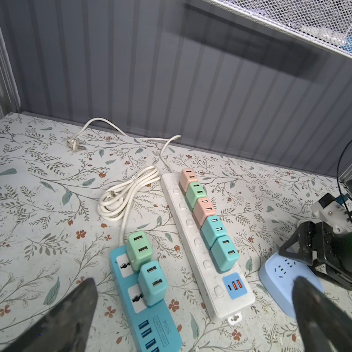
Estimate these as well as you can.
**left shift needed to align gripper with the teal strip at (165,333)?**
Yes.

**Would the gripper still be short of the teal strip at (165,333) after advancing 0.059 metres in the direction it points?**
Yes.

